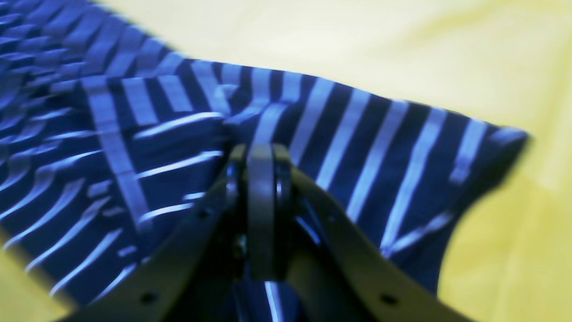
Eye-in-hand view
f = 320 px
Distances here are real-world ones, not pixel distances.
Q1. distance between the spot at x=379, y=154 and the spot at x=100, y=43?
A1. 0.281 m

Q2. Next, the distance between the spot at x=49, y=223 and the spot at x=482, y=123.
A2. 0.342 m

Q3. Calculate the distance from the spot at x=471, y=276 to the spot at x=433, y=285.
A3. 0.026 m

